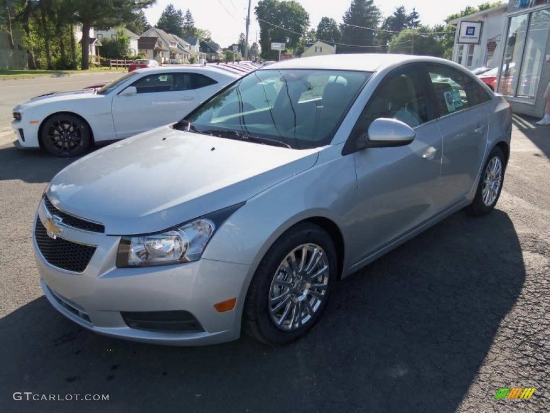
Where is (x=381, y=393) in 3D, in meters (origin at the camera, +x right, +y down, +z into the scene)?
(0.57, 1.00, 2.39)

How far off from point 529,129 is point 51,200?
430 inches

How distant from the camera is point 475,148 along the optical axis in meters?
4.21

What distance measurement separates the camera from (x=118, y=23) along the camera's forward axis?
157 feet

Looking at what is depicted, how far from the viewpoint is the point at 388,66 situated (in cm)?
343

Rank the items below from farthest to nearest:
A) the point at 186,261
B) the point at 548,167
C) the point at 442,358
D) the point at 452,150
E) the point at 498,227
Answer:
the point at 548,167, the point at 498,227, the point at 452,150, the point at 442,358, the point at 186,261

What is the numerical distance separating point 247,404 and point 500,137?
3.80 meters

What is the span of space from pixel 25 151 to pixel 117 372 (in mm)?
6846

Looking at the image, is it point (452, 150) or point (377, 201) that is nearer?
point (377, 201)

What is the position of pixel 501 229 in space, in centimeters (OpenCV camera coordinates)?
(231, 24, 455)

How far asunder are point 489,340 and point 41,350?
2771 mm

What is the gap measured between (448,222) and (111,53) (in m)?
69.8

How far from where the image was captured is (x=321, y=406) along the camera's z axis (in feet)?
7.54

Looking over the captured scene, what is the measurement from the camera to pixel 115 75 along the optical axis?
36094 millimetres

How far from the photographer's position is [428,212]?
3.74 metres

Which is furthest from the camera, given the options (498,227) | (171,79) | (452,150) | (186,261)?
(171,79)

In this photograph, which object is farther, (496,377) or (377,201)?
(377,201)

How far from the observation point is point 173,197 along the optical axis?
2422 mm

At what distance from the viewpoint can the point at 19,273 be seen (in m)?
3.57

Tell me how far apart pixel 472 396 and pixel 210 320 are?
1451mm

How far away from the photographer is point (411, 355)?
8.81 feet

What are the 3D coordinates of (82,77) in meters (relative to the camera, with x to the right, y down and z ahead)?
(-15.04, -10.07, 34.91)
